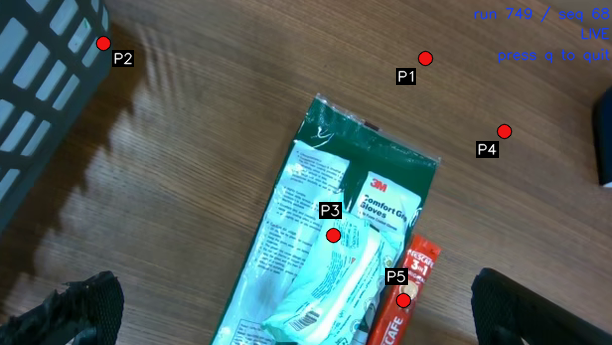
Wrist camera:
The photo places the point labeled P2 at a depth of 0.24 m.
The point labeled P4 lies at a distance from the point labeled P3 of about 0.24 m.
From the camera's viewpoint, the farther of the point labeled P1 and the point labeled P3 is the point labeled P1.
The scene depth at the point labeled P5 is 0.29 m.
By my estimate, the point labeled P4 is 0.36 m from the camera.
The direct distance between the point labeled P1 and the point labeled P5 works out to 0.25 m.
